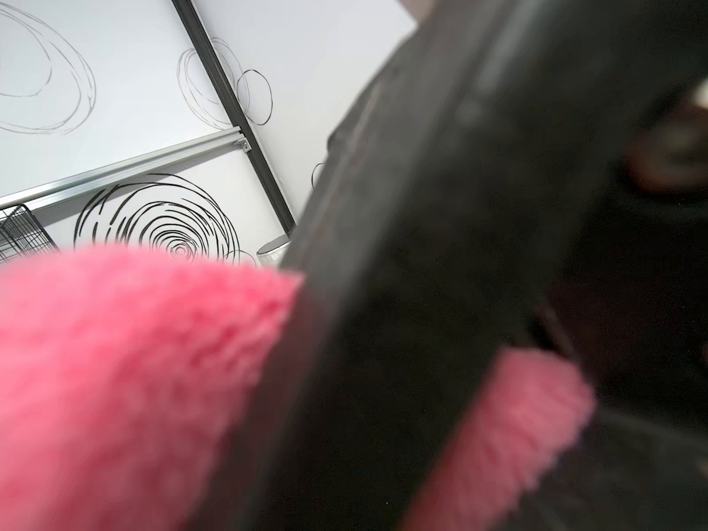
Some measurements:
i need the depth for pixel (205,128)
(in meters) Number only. 0.740
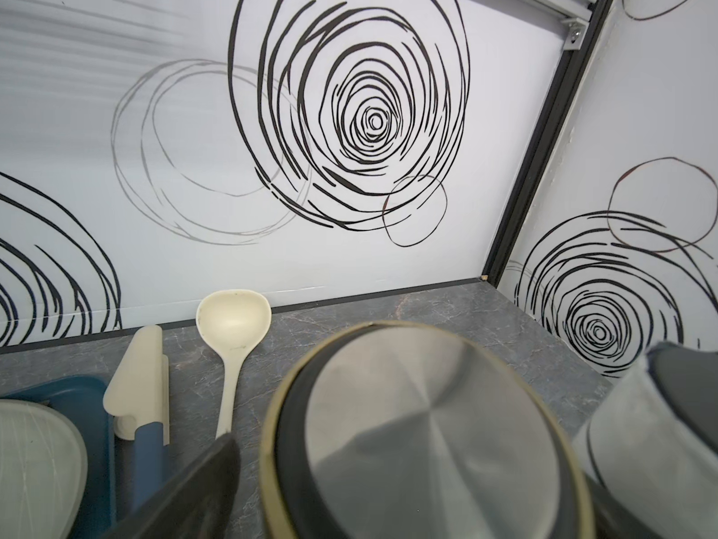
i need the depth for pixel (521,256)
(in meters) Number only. 0.567
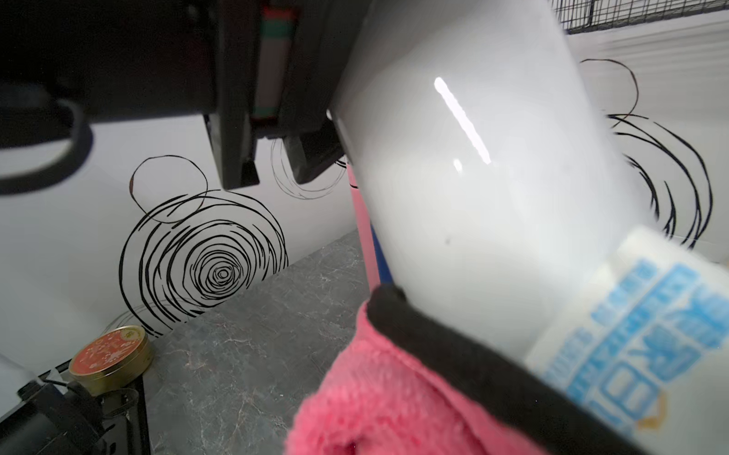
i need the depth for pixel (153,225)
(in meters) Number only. 0.545
